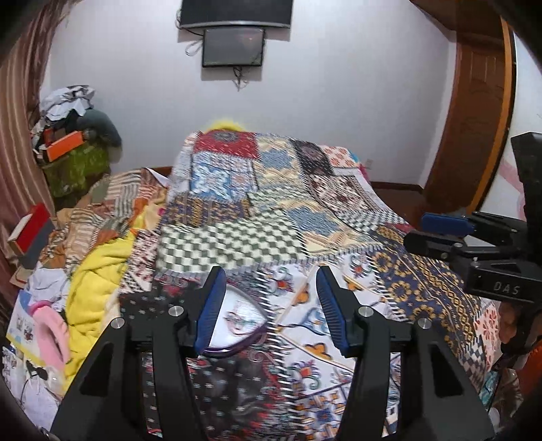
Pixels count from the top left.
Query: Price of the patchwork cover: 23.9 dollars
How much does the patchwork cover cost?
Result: 23.9 dollars
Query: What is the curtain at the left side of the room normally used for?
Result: Blocking light and giving privacy
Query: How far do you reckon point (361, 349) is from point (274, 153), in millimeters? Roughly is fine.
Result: 756
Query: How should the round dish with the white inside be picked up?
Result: Grip it gently by the rim and keep it level.
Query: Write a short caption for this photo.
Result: Black gripper fingers reach over a colourful patchwork cover in a bright room.
